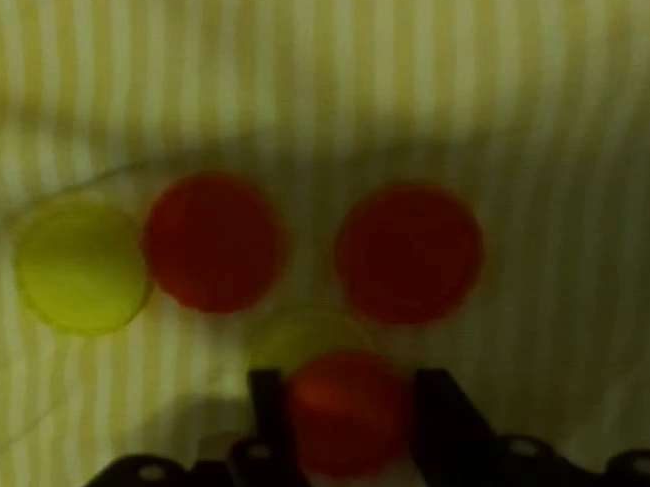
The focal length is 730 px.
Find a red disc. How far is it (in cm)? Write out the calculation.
Location: (410, 239)
Edge pixels: (335, 254), (483, 254)
Span in pixels = 483 - 335 = 148 px
Actual span ≈ 3.2 cm
Depth = focal length × actual span / span in pixels = 730 × 3.2 / 148 = 15.8 cm
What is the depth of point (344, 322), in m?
0.17
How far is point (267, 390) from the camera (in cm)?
15.3
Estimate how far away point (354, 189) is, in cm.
16.3
